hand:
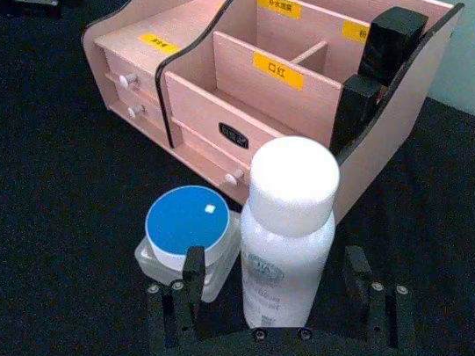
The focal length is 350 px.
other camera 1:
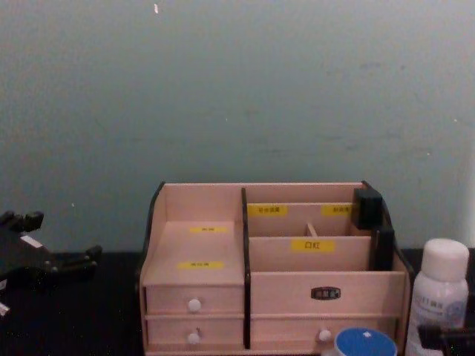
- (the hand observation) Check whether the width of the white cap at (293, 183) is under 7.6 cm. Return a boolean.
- true
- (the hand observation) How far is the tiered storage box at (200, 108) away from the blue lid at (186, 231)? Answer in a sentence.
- The vector from the tiered storage box at (200, 108) to the blue lid at (186, 231) has a length of 10.1 cm.
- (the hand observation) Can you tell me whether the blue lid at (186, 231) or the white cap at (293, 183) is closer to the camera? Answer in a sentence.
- Of the blue lid at (186, 231) and the white cap at (293, 183), nearest the camera position is the white cap.
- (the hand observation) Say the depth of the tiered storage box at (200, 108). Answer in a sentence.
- The depth of the tiered storage box at (200, 108) is 27.4 cm.
